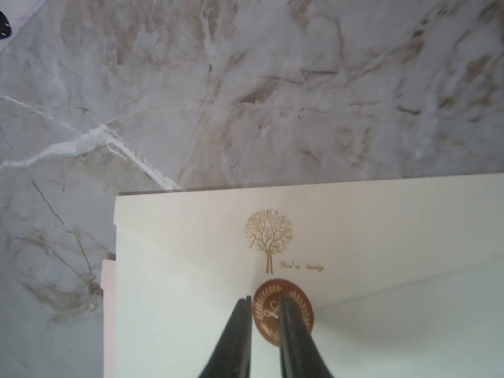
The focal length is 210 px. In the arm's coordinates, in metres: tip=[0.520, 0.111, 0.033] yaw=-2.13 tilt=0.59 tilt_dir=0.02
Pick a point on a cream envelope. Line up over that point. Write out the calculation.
Cream envelope: at (392, 261)
Spot straight below the gripper: (272, 300)
Offset right in the image ≈ 0.051 m
Offset up in the image ≈ 0.022 m
Image right, in the arm's axes = (cos(yaw), sin(yaw)) = (cos(-2.13), sin(-2.13)) = (-0.531, -0.848)
Image up, in the arm's axes = (-sin(yaw), cos(yaw)) = (0.848, -0.531)
Move = offset right · image right + offset up · image up = 0.051 · (-0.531, -0.848) + 0.022 · (0.848, -0.531) = (-0.008, -0.055) m
Target = tip + move = (0.520, 0.111) + (-0.008, -0.055) = (0.512, 0.056) m
Length of the move = √((-0.008)² + (-0.055)²) = 0.056 m
Lined up to begin with (within 0.02 m)? 0.056 ≥ 0.02, so no
